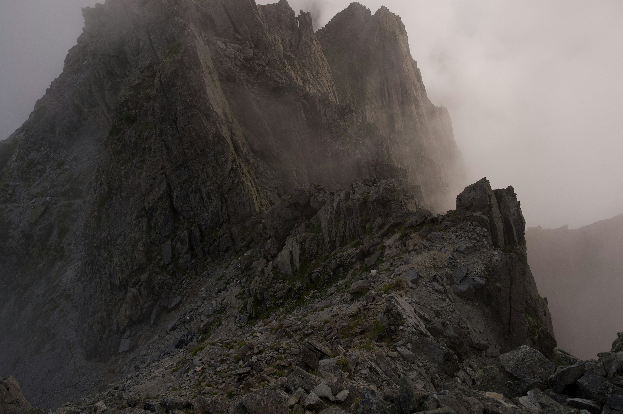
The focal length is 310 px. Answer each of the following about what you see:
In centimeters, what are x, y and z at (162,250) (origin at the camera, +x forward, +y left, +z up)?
(4508, 2043, -594)

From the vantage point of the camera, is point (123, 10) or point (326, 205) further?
point (123, 10)

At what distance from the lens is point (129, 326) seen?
4237 cm

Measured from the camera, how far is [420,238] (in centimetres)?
2193

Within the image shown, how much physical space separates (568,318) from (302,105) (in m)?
73.2

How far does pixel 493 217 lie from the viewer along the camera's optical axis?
71.0 ft

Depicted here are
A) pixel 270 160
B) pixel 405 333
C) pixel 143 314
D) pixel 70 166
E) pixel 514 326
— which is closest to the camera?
pixel 405 333

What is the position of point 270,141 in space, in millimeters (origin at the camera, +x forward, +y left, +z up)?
(53129, 6707, 11236)

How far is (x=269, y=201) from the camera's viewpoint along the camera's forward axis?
4767cm

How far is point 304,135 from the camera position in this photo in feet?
187

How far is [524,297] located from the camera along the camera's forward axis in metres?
17.8

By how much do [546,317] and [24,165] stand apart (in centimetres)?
9622

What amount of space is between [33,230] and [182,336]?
56116mm

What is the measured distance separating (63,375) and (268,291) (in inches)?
1422

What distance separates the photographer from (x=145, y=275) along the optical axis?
141 feet

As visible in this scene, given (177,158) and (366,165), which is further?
(366,165)

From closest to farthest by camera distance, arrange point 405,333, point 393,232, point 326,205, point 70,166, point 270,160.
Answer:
point 405,333 < point 393,232 < point 326,205 < point 270,160 < point 70,166

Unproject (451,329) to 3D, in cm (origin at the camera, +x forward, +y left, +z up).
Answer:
(1524, -689, -594)

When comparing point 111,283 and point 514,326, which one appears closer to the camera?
point 514,326

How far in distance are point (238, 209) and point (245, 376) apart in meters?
31.9

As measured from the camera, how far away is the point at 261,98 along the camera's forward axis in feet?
181

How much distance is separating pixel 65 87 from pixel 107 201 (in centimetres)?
4418

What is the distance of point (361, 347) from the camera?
13015mm
